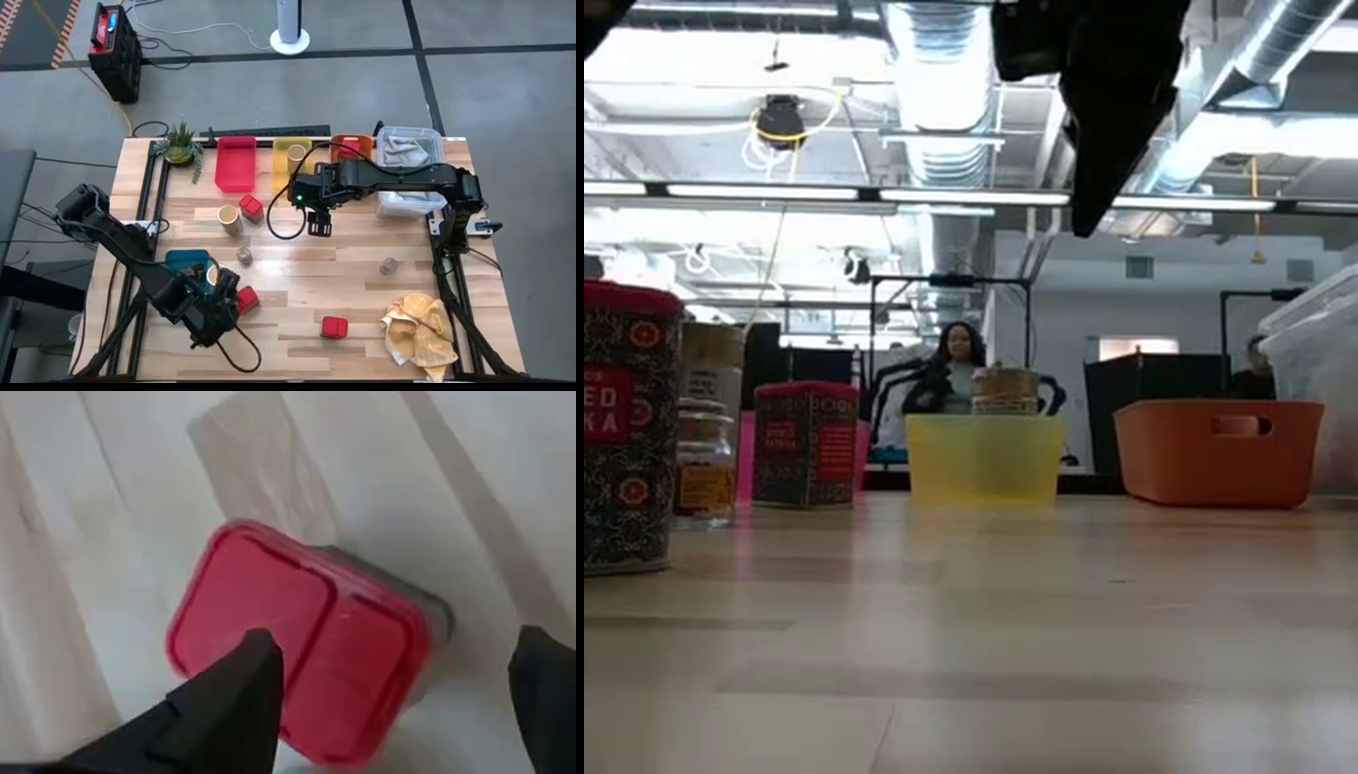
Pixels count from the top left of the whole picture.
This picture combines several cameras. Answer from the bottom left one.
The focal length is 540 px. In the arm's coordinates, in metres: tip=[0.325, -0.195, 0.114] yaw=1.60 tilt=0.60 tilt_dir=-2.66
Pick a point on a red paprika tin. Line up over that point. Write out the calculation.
Red paprika tin: at (299, 664)
Going straight down, the gripper lands at: (421, 659)
Gap right in the image ≈ -0.034 m
Gap up in the image ≈ -0.001 m
Image right, in the arm's axes = (cos(yaw), sin(yaw)) = (cos(1.60), sin(1.60)) = (-0.029, 1.000)
Image up, in the arm's axes = (-sin(yaw), cos(yaw)) = (-1.000, -0.029)
Move = gap right · image right + gap up · image up = -0.034 · (-0.029, 1.000) + (-0.001) · (-1.000, -0.029) = (0.002, -0.034) m
Target = tip + move = (0.325, -0.195) + (0.002, -0.034) = (0.327, -0.229) m
Length of the move = √(0.002² + (-0.034)²) = 0.034 m
Lined up to begin with (within 0.02 m)? 0.034 ≥ 0.02, so no
